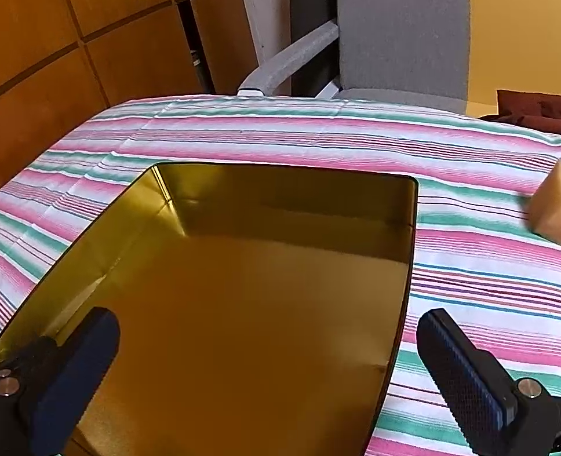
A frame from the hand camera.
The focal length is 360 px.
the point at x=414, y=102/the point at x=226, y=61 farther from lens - The point at x=226, y=61.
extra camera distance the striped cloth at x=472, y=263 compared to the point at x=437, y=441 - 83 mm.
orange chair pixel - No orange chair in this image.
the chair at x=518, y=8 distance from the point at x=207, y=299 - 909 mm.
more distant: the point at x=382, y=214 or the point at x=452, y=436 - The point at x=382, y=214.
